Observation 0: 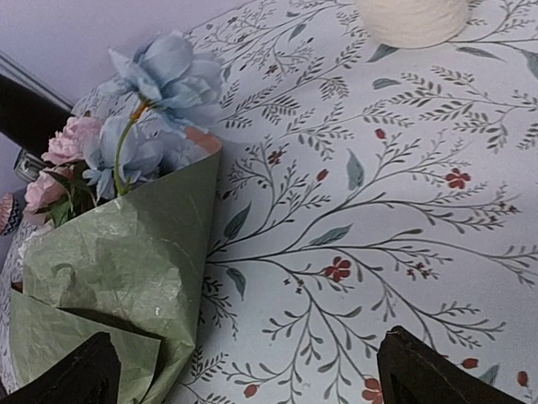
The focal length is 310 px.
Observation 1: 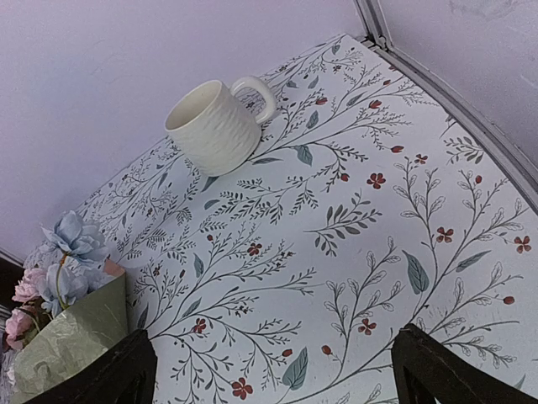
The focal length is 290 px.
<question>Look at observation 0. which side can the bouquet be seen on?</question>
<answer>Left.</answer>
